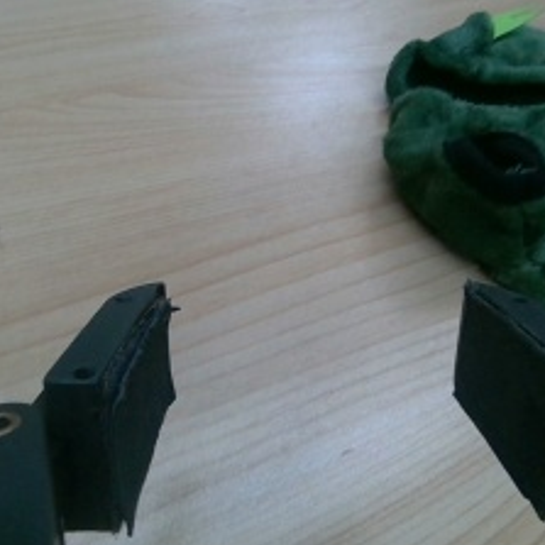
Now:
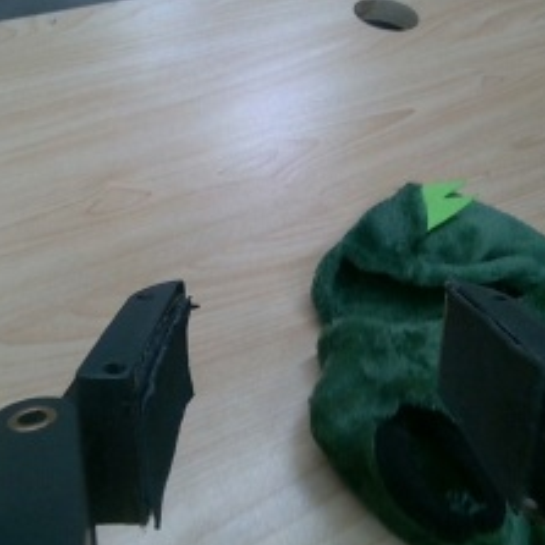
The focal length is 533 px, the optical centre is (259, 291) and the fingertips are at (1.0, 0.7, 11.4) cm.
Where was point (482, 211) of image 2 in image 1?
out of view
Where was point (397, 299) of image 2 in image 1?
[460, 97]
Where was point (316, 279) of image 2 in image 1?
[390, 70]
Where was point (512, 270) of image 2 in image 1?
out of view
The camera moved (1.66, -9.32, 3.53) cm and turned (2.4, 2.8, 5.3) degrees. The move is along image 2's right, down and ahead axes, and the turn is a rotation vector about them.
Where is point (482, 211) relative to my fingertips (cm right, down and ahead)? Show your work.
Same point in image 1: out of view, so can't triangulate
Depth by eye ~ 23.7 cm
Right of the camera = (x - centre x) * depth / focal length = (482 - 259) * 23.7 / 533 = 9.9 cm
Down from the camera = (y - centre y) * depth / focal length = (211 - 291) * 23.7 / 533 = -3.6 cm
Offset = (right, down, depth) - fingertips = (9.9, -3.6, 23.7) - (1.0, 0.7, 11.4) = (8.9, -4.3, 12.3) cm
Between the fingers? no
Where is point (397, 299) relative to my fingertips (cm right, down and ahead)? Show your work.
Same point in image 1: (460, 97)
Lens distortion: small
With the camera's turn undone = (460, 97) rotated by (-2.4, -2.8, -5.3) degrees = (411, 109)
Parallax in y = 109 - 299 = -190 px
Pixels from centre = 109 - 291 = -182 px
Depth = (focal length * move down - pixels from centre * move ahead) / parallax = (533 * (-9.32) - (-182) * 3.53) / (-190) = (-4967.56 - (-642.46)) / (-190) = -4325.1 / (-190) = 22.8 cm
Right of the camera = (x - centre x) * depth / focal length = (397 - 259) * 22.8 / 533 = 5.9 cm
Down from the camera = (y - centre y) * depth / focal length = (299 - 291) * 22.8 / 533 = 0.3 cm
Offset = (right, down, depth) - fingertips = (5.9, 0.3, 22.8) - (1.0, 0.7, 11.4) = (4.9, -0.4, 11.4) cm
Between the fingers? no
